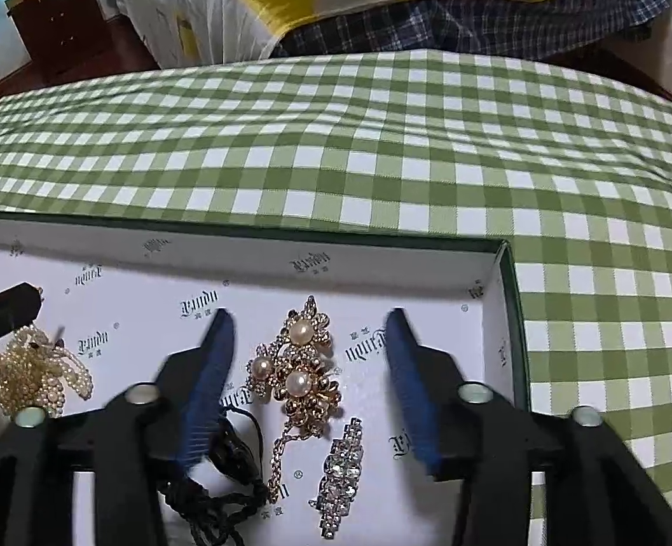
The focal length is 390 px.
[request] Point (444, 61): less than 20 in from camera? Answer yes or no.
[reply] Yes.
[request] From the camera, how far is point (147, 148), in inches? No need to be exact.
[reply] 9 in.
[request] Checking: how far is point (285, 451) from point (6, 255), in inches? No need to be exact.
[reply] 9 in.
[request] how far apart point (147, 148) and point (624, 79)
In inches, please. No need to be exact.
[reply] 65 in.
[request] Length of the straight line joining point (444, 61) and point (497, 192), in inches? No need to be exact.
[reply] 7 in.
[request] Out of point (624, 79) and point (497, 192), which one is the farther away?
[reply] Point (624, 79).
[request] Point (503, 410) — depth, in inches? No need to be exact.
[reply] 3 in.
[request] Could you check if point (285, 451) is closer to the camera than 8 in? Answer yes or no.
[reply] Yes.
